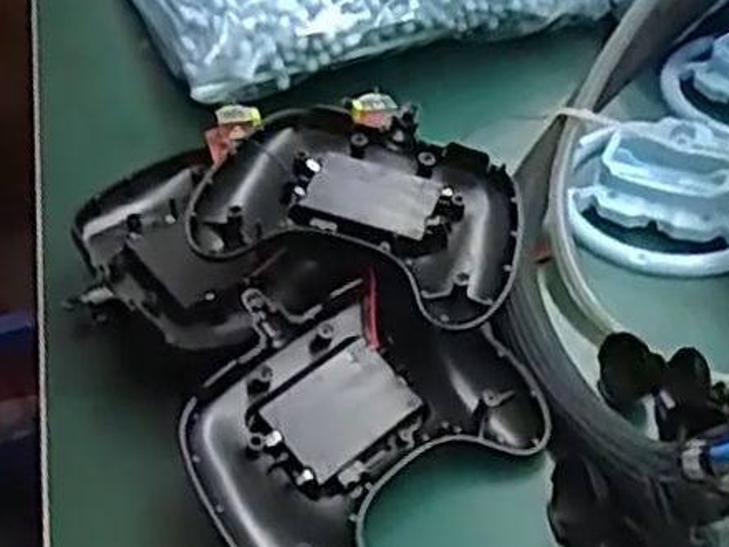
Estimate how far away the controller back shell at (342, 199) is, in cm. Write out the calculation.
Opposite edges: (203, 176), (516, 266)
Actual size ≈ 13.0 cm
Size in pixels = √((516 − 203)² + (266 − 176)²) = 326 px
Focal length ≈ 1090 px
Depth = focal length × actual size ÷ size in pixels = 1090 × 13.0 ÷ 326 = 43.5 cm
